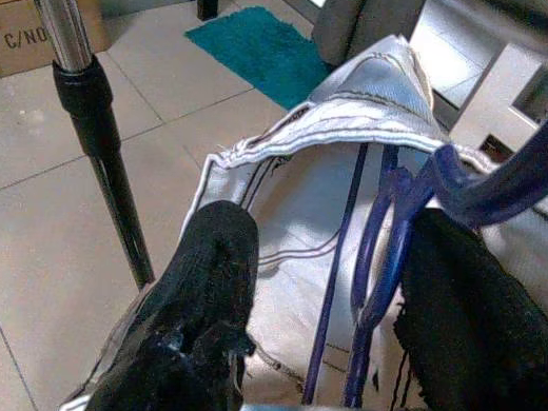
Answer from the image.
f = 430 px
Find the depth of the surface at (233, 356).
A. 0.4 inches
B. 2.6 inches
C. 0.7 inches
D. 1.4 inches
B.

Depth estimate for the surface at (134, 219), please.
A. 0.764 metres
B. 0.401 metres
B.

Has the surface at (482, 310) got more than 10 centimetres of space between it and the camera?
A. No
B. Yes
A.

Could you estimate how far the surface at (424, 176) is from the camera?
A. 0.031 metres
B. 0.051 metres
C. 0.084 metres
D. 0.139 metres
C.

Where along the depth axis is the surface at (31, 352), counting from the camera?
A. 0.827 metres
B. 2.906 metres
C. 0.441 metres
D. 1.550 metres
A.

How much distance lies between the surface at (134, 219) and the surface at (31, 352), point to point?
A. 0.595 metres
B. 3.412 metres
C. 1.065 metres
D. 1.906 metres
A.

